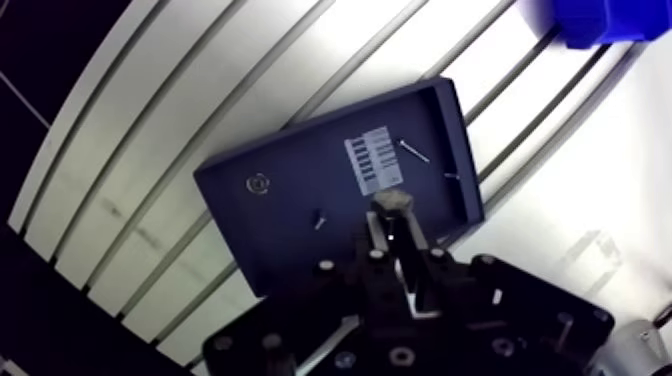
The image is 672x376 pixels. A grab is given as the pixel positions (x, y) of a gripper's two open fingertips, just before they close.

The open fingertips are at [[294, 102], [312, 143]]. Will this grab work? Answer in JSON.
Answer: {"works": true}

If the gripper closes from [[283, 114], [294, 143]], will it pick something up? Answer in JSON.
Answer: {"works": true}

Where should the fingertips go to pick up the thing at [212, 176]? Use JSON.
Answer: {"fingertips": [[313, 102], [325, 133]]}

